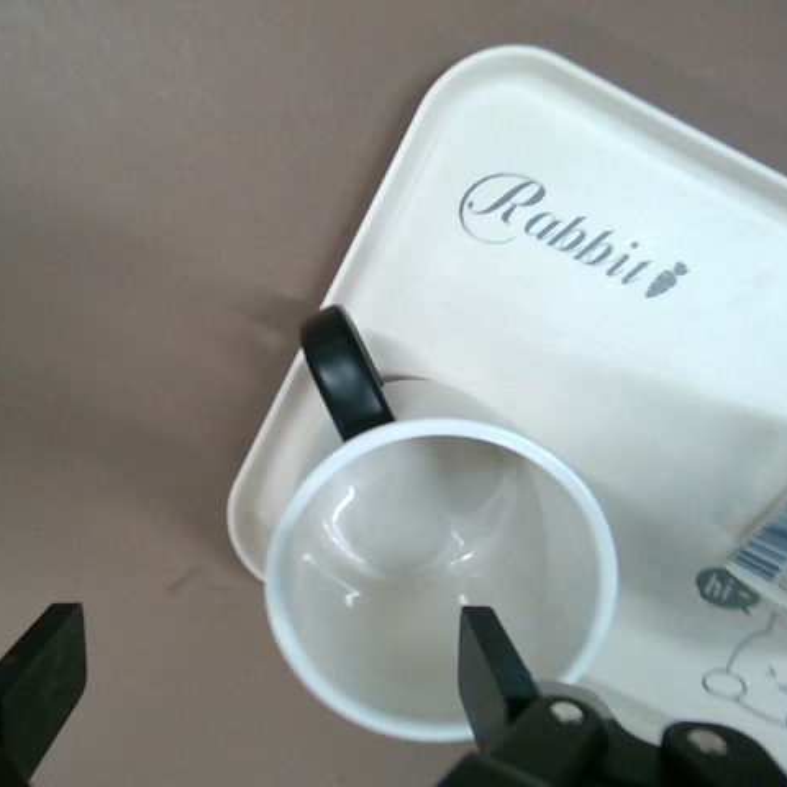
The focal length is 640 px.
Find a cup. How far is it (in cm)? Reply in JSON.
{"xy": [435, 512], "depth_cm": 25.7}
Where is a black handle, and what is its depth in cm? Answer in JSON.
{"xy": [345, 373], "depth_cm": 17.2}
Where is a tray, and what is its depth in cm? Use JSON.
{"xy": [571, 258], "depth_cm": 23.6}
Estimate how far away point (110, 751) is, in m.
0.292
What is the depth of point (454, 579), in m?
0.258
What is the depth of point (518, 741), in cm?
9.7
